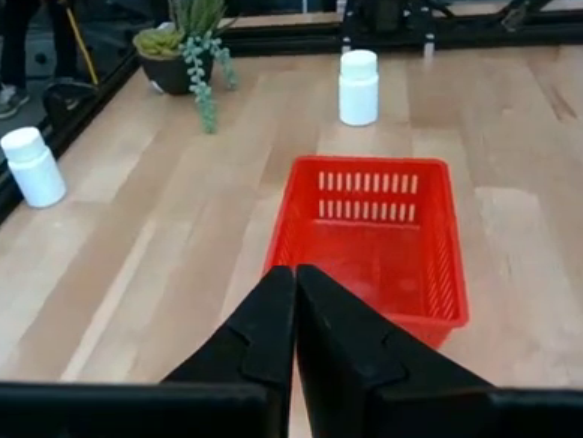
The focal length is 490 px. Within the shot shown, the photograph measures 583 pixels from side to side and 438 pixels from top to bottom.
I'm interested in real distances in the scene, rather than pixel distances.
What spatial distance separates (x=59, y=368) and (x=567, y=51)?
2.175 feet

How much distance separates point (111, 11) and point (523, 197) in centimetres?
282.5

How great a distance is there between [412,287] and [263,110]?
301 millimetres

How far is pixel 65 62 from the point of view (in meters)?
2.167

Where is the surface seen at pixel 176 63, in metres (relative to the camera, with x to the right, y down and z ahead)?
(-0.142, -0.190, 0.577)

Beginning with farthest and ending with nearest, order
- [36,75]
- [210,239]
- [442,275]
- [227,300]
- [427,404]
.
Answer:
[36,75] > [210,239] > [227,300] > [442,275] > [427,404]

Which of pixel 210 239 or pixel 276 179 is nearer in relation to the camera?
pixel 210 239

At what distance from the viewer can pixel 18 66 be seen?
2.486 m

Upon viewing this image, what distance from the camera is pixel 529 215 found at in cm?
40.8

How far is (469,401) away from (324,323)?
0.137ft

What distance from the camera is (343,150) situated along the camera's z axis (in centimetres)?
49.6

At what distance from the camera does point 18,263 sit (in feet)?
1.308

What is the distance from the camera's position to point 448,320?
0.285m

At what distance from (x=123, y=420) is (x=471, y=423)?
2.6cm

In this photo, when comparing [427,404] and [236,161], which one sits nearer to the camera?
[427,404]

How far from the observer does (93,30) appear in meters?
2.619

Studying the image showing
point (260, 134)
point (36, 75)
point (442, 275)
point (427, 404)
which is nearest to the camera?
point (427, 404)

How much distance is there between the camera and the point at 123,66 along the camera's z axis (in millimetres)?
673

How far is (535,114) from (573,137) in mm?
49

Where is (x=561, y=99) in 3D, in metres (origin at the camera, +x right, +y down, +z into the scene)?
(0.282, -0.126, 0.539)

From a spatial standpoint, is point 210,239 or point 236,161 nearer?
point 210,239

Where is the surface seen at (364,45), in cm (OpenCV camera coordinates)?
(9.6, -23.3, 65.8)

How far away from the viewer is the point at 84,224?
1.420ft
